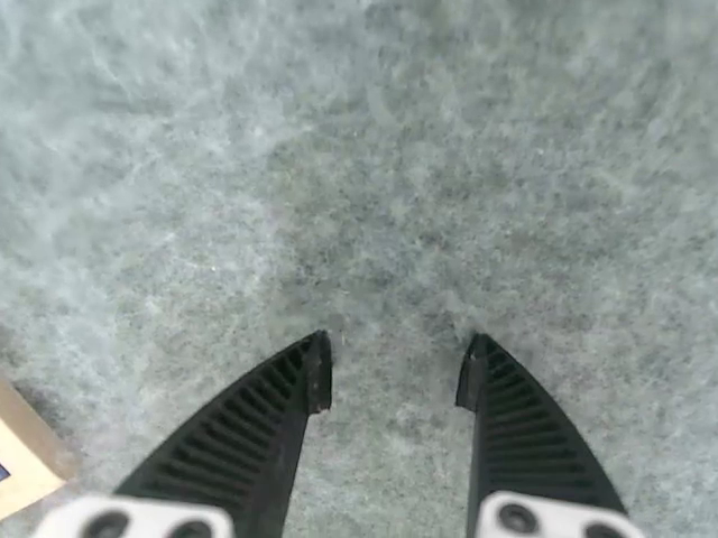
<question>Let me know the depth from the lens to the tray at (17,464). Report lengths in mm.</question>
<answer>Close to 138 millimetres.</answer>
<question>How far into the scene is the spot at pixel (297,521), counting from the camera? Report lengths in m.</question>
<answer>Maybe 0.149 metres.</answer>
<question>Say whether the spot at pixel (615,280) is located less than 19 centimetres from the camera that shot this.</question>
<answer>yes</answer>
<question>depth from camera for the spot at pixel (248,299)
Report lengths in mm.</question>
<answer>125 millimetres.</answer>
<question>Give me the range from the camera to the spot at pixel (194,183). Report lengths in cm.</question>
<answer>Approximately 11.6 centimetres.</answer>
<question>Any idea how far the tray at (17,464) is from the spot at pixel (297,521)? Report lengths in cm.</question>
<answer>My estimate is 7.8 centimetres.</answer>
